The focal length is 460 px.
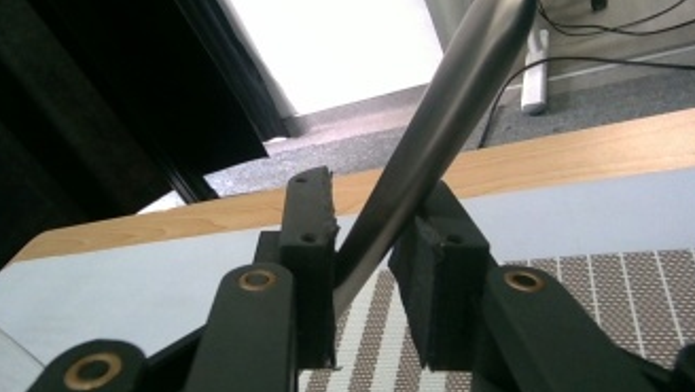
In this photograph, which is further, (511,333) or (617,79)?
(617,79)

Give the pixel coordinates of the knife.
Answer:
(437, 128)

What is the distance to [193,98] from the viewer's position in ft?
4.725

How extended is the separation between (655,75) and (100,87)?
161.8 cm

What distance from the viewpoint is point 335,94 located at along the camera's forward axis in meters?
1.871

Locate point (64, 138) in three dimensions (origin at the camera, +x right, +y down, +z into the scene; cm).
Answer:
(-86.2, -17.4, 134.2)

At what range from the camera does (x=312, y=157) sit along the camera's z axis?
180.3 centimetres

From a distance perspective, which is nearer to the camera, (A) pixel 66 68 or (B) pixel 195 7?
(A) pixel 66 68

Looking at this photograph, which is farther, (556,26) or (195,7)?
(556,26)

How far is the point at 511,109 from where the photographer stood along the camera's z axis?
1452mm

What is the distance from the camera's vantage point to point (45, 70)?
1.284 m

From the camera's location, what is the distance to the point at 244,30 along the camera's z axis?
1.777m

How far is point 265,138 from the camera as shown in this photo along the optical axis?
1.926 m

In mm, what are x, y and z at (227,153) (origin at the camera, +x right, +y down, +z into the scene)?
(-411, -146, 1550)

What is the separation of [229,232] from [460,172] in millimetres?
185

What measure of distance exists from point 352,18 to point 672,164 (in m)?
1.497

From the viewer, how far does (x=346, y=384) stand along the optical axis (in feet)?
0.717

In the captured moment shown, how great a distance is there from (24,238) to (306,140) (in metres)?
1.080
